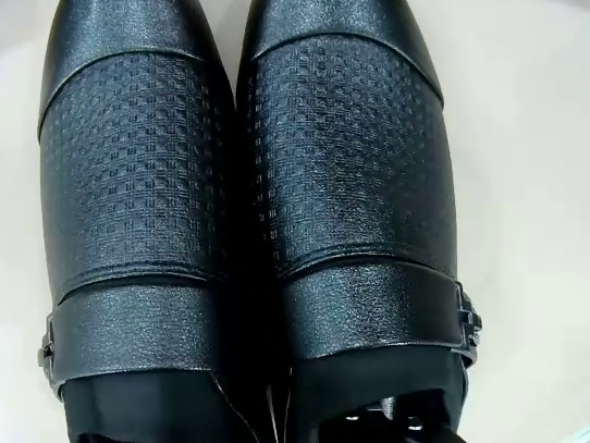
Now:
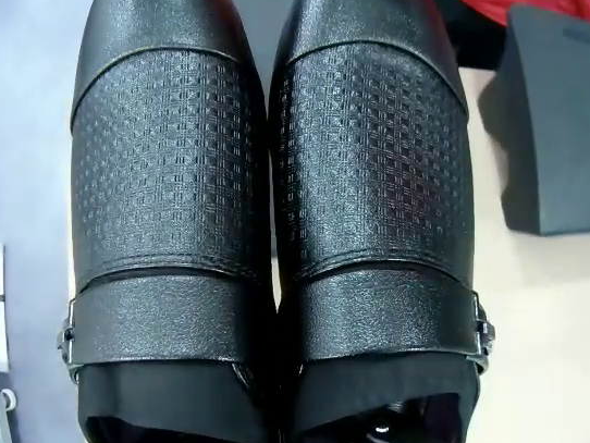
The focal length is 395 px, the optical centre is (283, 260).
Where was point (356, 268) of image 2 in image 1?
moved
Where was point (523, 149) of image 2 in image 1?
out of view
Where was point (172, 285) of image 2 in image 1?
moved
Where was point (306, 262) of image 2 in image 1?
moved
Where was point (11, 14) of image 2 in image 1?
out of view
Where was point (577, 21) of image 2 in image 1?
out of view
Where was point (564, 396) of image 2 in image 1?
[538, 238]
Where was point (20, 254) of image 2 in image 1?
out of view
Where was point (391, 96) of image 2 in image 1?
moved
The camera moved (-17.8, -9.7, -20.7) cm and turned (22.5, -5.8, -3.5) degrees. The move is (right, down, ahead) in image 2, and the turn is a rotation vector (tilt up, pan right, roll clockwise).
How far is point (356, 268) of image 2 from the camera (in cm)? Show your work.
Same point in image 1: it moved, so can't triangulate
Estimated depth ≈ 11.1 cm
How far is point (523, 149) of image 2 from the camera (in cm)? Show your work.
Same point in image 1: out of view, so can't triangulate
Estimated depth ≈ 34.3 cm
